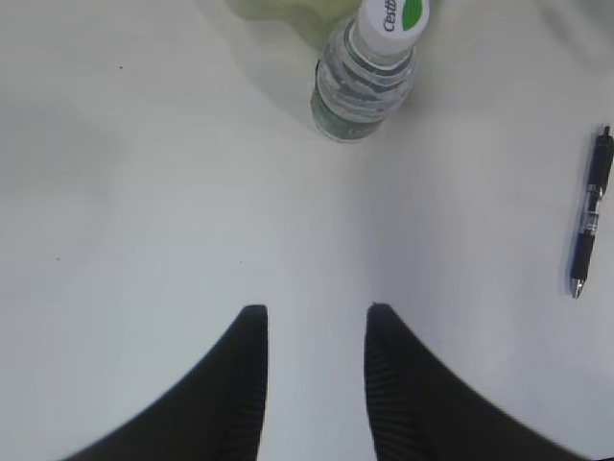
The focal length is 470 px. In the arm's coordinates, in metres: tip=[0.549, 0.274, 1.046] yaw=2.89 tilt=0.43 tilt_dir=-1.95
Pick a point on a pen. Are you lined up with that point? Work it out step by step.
Pen: pixel (604, 144)
Spot straight below the gripper: (293, 275)
Gap right in the image ≈ 0.261 m
Gap up in the image ≈ 0.113 m
Image right, in the arm's axes = (cos(yaw), sin(yaw)) = (cos(2.89), sin(2.89)) = (-0.969, 0.249)
Image up, in the arm's axes = (-sin(yaw), cos(yaw)) = (-0.249, -0.969)
Move = gap right × image right + gap up × image up = 0.261 × (-0.969, 0.249) + 0.113 × (-0.249, -0.969) = (-0.281, -0.045) m
Target = tip + move = (0.549, 0.274) + (-0.281, -0.045) = (0.268, 0.229) m
Distance to move = √((-0.281)² + (-0.045)²) = 0.285 m
Lined up (within 0.02 m)? 0.285 ≥ 0.02, so no
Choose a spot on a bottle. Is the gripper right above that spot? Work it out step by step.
Bottle: pixel (366, 71)
Spot straight below the gripper: (293, 275)
Gap right in the image ≈ 0.036 m
Gap up in the image ≈ 0.122 m
Image right, in the arm's axes = (cos(yaw), sin(yaw)) = (cos(2.89), sin(2.89)) = (-0.969, 0.249)
Image up, in the arm's axes = (-sin(yaw), cos(yaw)) = (-0.249, -0.969)
Move = gap right × image right + gap up × image up = 0.036 × (-0.969, 0.249) + 0.122 × (-0.249, -0.969) = (-0.065, -0.109) m
Target = tip + move = (0.549, 0.274) + (-0.065, -0.109) = (0.484, 0.165) m
Distance to move = √((-0.065)² + (-0.109)²) = 0.127 m
Lined up (within 0.02 m)? 0.127 ≥ 0.02, so no
